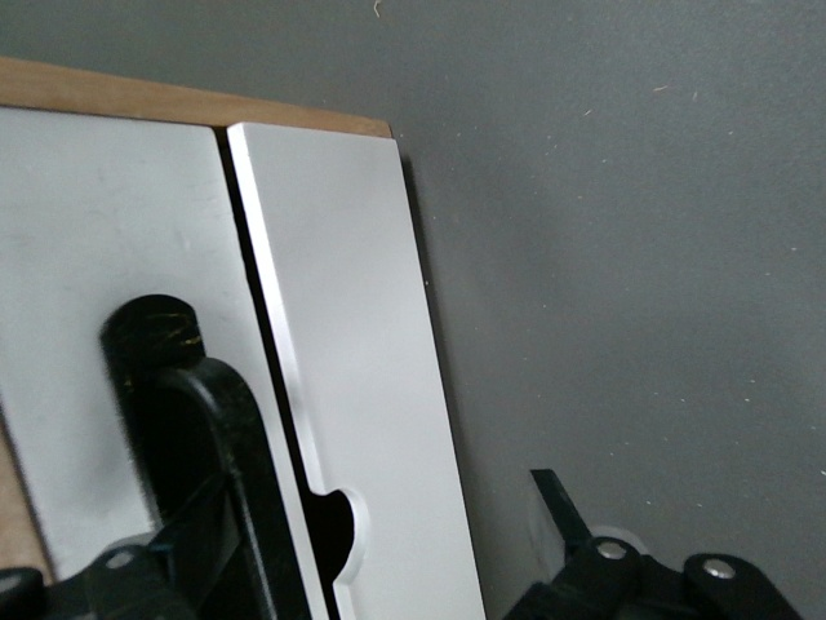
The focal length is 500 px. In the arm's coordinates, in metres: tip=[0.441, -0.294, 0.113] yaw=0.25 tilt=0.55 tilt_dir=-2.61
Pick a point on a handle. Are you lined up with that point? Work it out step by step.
Handle: pixel (192, 413)
Where the gripper would land: (511, 387)
Gap right in the image ≈ -0.036 m
Gap up in the image ≈ 0.040 m (measured in the arm's xy plane; from this camera angle, the point appears below the landing spot)
Image right, in the arm's axes = (cos(yaw), sin(yaw)) = (cos(0.25), sin(0.25)) = (0.969, 0.247)
Image up, in the arm's axes = (-sin(yaw), cos(yaw)) = (-0.247, 0.969)
Move = gap right · image right + gap up · image up = -0.036 · (0.969, 0.247) + 0.040 · (-0.247, 0.969) = (-0.045, 0.030) m
Target = tip + move = (0.441, -0.294) + (-0.045, 0.030) = (0.396, -0.264) m
Distance to move = √((-0.045)² + 0.030²) = 0.054 m
Lined up (within 0.02 m)? 0.054 ≥ 0.02, so no
